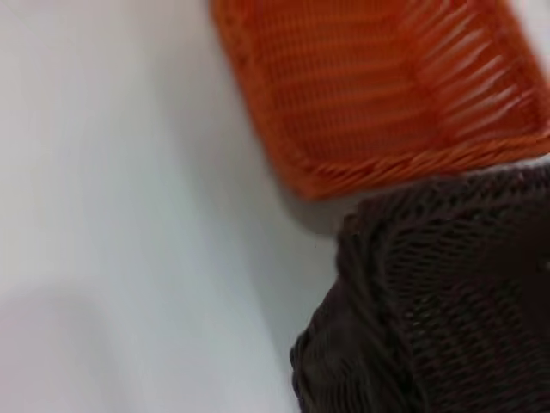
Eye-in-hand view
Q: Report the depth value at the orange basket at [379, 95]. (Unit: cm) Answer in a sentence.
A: The orange basket at [379, 95] is at a depth of 42.8 cm.
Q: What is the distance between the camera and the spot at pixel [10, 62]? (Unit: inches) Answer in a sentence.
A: The spot at pixel [10, 62] appears at a camera distance of 14.3 in.
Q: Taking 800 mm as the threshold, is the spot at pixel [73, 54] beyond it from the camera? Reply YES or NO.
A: NO.
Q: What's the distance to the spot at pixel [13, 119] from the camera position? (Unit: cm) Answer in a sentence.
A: The camera is separated from the spot at pixel [13, 119] by 34.9 cm.
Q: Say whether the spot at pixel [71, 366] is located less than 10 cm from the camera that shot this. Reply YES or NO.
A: NO.
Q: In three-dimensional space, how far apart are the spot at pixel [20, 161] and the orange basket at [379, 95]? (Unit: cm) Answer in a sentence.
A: As the crow flies, the spot at pixel [20, 161] to the orange basket at [379, 95] is 27.1 cm.
